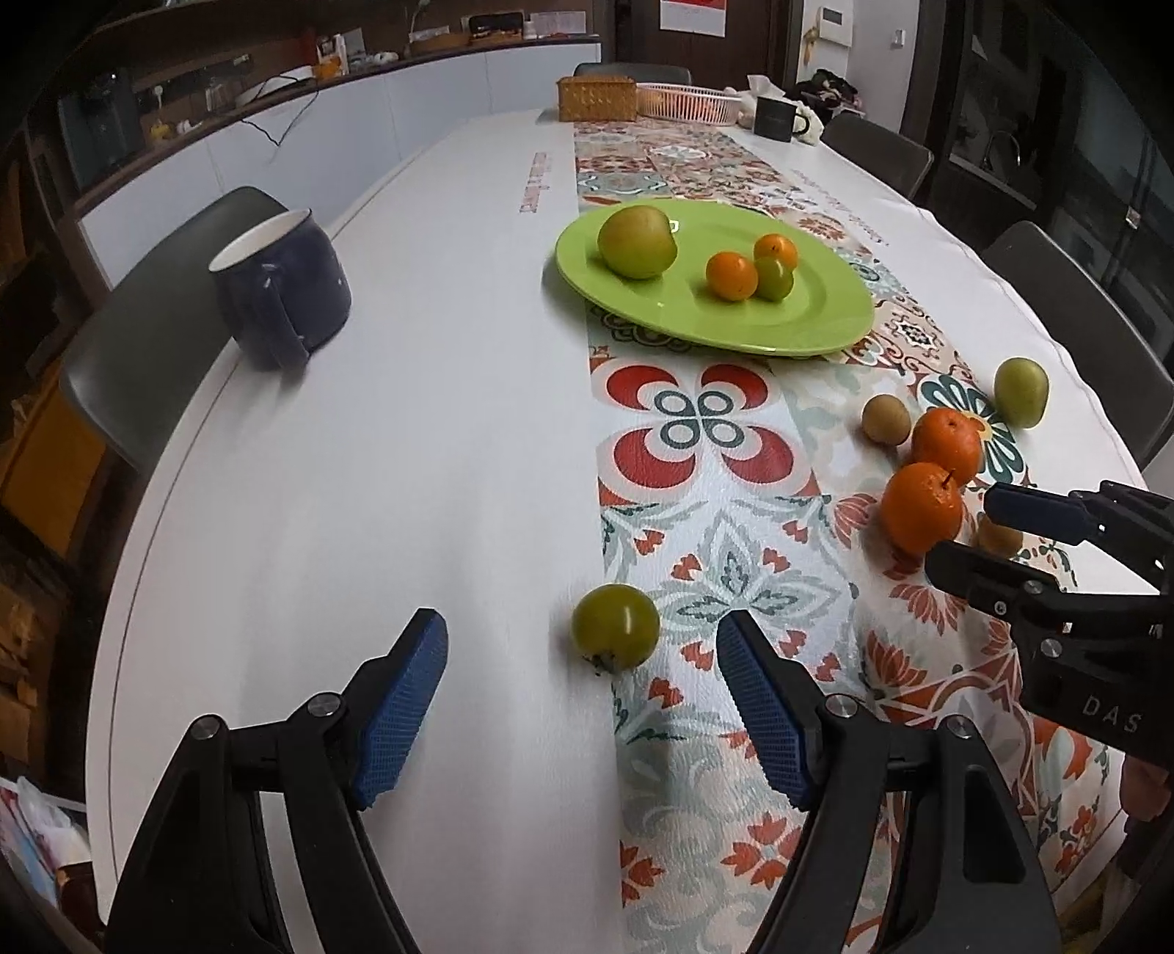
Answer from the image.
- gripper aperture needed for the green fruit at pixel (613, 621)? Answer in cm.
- Roughly 2.7 centimeters.
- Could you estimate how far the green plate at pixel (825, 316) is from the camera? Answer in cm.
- Roughly 23.5 centimeters.
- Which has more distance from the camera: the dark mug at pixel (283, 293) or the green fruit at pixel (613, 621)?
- The dark mug.
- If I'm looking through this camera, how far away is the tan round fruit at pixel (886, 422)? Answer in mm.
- Roughly 181 millimeters.
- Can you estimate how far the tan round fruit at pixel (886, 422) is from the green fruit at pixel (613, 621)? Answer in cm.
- Roughly 16.5 centimeters.
